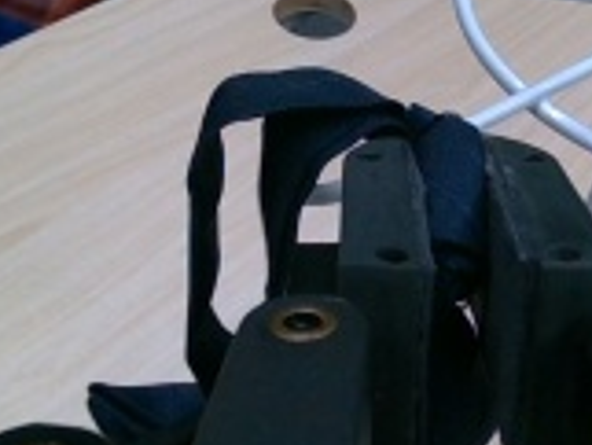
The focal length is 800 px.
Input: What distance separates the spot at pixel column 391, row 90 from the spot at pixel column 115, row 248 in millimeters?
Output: approximately 172 millimetres
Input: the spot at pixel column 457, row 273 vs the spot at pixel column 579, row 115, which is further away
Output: the spot at pixel column 579, row 115
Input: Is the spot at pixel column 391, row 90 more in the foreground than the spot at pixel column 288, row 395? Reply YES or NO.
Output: NO
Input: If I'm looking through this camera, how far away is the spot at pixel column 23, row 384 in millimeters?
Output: approximately 325 millimetres
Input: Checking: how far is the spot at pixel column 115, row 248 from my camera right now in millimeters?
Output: approximately 366 millimetres
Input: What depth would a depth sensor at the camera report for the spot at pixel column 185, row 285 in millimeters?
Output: approximately 355 millimetres
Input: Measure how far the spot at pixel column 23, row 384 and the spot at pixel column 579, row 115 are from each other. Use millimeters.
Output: approximately 308 millimetres
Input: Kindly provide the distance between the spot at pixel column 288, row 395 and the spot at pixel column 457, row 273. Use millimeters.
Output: approximately 40 millimetres
